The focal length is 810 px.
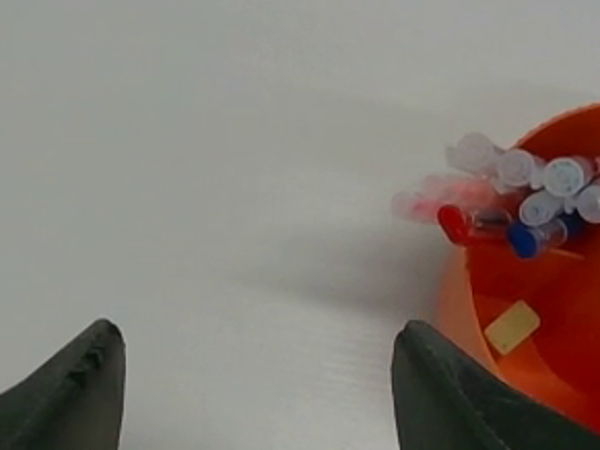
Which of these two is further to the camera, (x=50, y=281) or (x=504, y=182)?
(x=50, y=281)

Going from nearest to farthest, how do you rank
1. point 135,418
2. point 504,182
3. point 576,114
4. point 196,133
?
point 504,182
point 576,114
point 135,418
point 196,133

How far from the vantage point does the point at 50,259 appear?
390mm

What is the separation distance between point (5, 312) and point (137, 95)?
130 millimetres

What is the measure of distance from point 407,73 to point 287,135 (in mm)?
74

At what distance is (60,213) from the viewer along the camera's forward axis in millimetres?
399

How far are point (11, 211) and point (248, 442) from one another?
0.163m

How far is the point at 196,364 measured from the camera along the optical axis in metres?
0.374

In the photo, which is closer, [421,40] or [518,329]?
[518,329]

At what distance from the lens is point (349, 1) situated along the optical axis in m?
0.449

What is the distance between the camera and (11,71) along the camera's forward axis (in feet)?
1.402

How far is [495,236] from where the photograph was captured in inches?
10.32

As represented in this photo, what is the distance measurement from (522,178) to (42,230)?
24.4 cm

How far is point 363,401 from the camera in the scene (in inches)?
14.57

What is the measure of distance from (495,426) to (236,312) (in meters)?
0.294

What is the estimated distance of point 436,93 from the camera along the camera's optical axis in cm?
42.8

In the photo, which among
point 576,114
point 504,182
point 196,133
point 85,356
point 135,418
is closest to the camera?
point 85,356

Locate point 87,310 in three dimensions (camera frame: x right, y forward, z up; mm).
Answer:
(-101, 382, -40)

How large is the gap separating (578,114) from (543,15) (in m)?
0.149

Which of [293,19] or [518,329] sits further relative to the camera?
[293,19]

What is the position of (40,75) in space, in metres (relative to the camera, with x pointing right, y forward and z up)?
(-0.139, 0.427, 0.080)

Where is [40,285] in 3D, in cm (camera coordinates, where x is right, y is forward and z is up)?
(-12.5, 38.5, -2.9)

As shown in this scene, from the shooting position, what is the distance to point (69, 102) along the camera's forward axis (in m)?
0.421
